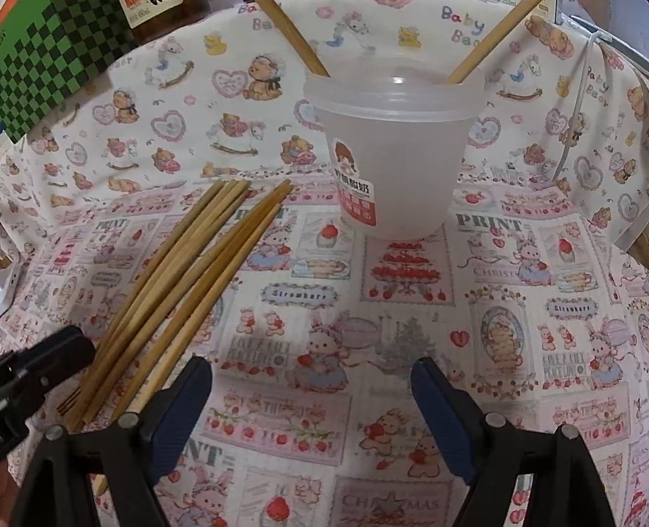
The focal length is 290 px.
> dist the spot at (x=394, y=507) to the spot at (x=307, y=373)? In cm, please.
8.0 centimeters
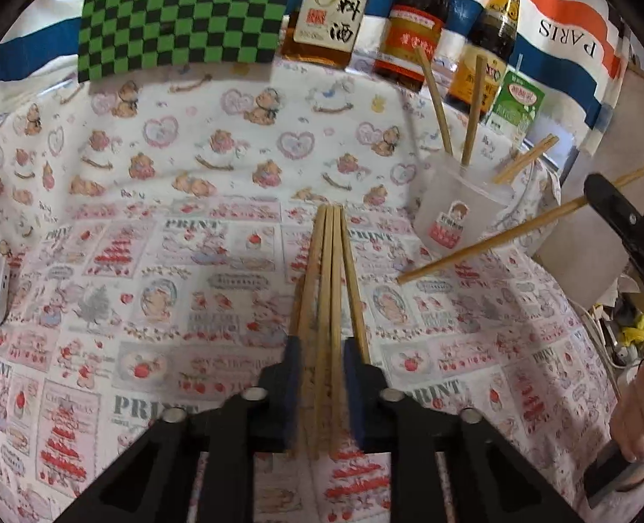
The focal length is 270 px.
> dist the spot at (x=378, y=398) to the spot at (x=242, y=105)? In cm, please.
23.6 centimeters
